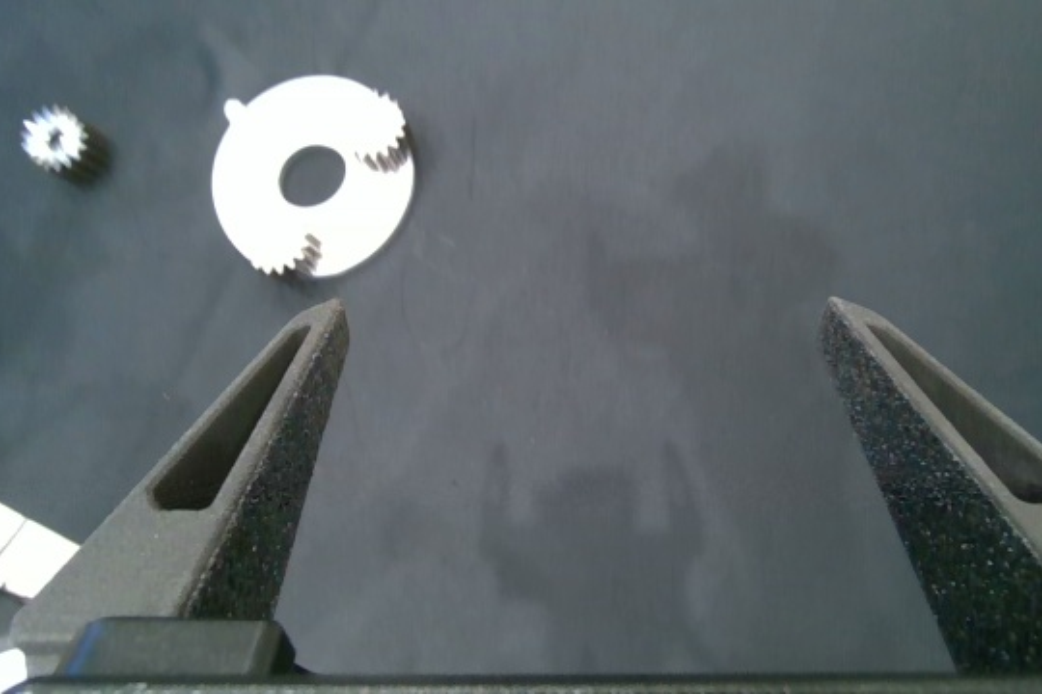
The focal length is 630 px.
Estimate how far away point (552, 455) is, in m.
0.385
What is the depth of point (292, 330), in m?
0.113
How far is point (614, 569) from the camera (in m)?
0.371
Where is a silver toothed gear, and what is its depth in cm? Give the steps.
Pixel: (64, 145)
Edge pixels: (47, 170), (81, 123)
Size in pixels = sqrt((81 - 47)^2 + (170 - 123)^2) = 58 px
Actual size: about 3.9 cm
Depth = focal length * actual size / size in pixels = 630 * 3.9 / 58 = 42.4 cm
